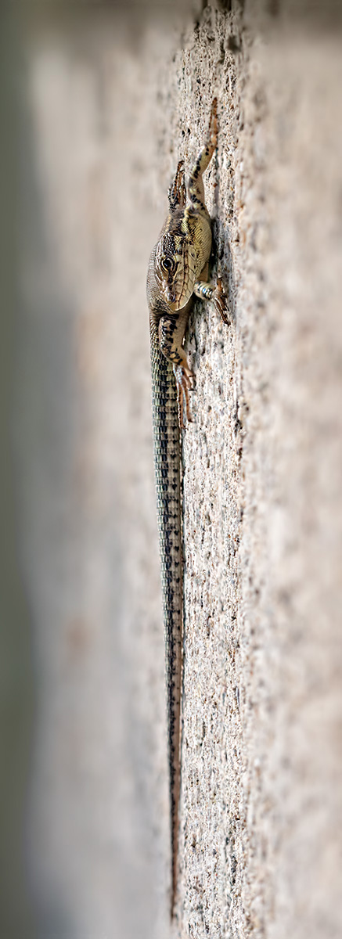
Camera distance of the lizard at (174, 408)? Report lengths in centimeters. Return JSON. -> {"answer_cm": 15.7}
